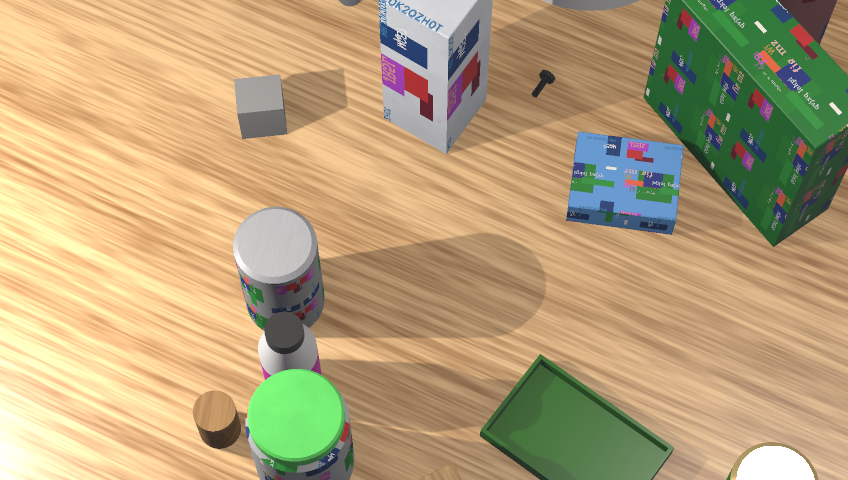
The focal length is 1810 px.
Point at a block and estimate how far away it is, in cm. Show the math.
Location: (260, 106)
Opposite edges: (257, 77), (263, 136)
Apparent size = sqrt((263 - 257)^2 + (136 - 77)^2) = 59 px
Actual size: about 5.4 cm
Distance = focal length * actual size / apparent size = 1810 * 5.4 / 59 = 165.7 cm
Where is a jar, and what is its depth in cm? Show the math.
Location: (300, 428)
Opposite edges: (245, 424), (350, 424)
Apparent size = 350 - 245 = 105 px
Actual size: about 8.0 cm
Distance = focal length * actual size / apparent size = 1810 * 8.0 / 105 = 137.9 cm
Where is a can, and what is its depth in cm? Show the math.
Location: (279, 265)
Opposite edges: (269, 207), (284, 311)
Apparent size = sqrt((284 - 269)^2 + (311 - 207)^2) = 105 px
Actual size: about 8.7 cm
Distance = focal length * actual size / apparent size = 1810 * 8.7 / 105 = 150.0 cm
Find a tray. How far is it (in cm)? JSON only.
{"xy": [571, 431], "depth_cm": 147.2}
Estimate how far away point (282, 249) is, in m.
1.409
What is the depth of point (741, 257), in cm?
153.8
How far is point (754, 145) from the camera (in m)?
1.460
